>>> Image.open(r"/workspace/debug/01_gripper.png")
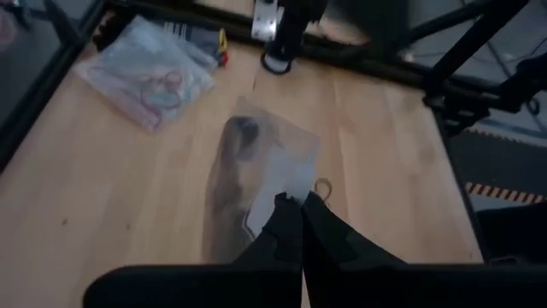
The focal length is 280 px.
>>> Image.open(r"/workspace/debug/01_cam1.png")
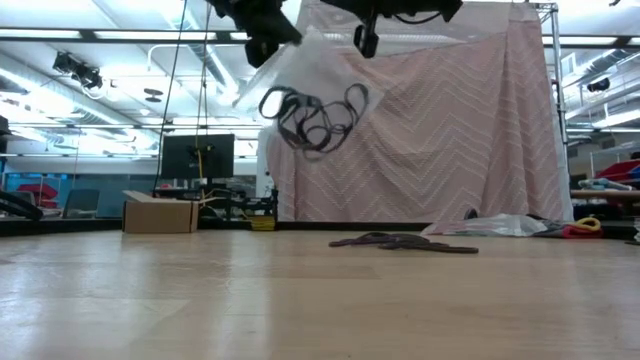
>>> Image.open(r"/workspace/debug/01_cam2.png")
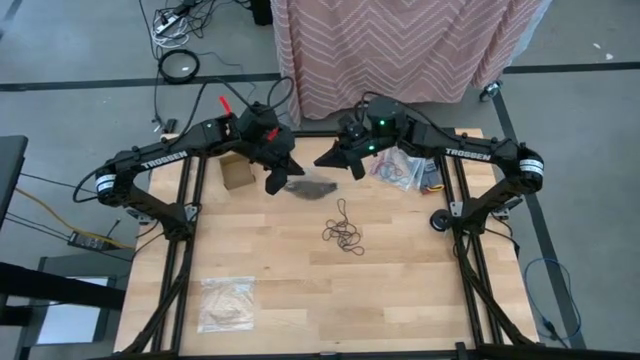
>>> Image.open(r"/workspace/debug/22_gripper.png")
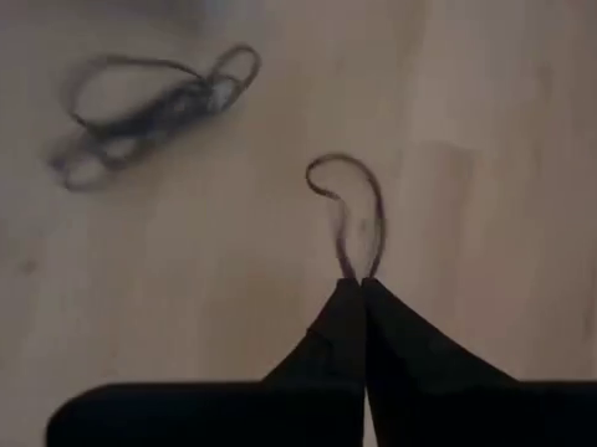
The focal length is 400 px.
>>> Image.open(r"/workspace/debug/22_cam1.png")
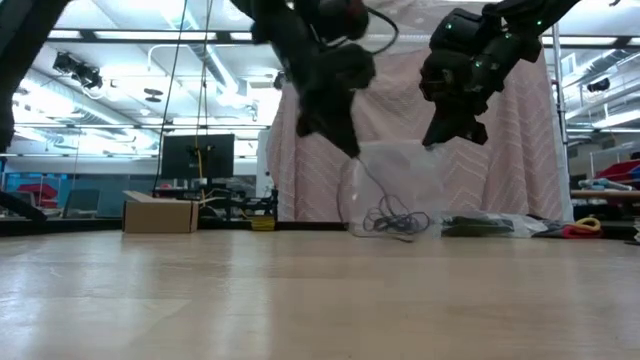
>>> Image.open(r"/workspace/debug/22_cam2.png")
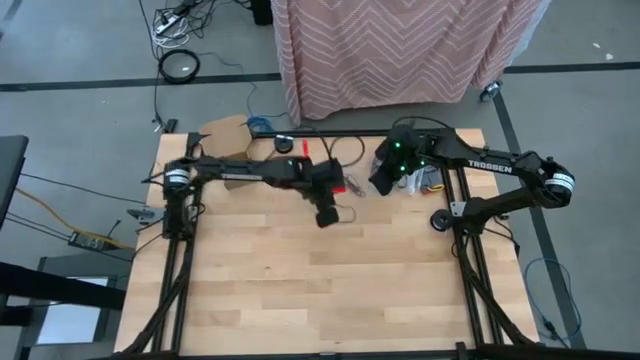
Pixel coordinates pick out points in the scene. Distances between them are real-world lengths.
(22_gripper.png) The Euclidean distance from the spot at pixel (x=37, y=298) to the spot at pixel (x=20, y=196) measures 5 cm.
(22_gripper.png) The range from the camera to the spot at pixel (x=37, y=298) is 20 cm.
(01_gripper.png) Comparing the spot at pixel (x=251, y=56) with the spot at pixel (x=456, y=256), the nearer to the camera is the spot at pixel (x=456, y=256).
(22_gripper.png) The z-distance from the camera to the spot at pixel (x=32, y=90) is 22 cm.
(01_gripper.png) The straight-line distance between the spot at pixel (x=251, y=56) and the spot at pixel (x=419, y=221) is 44 cm.
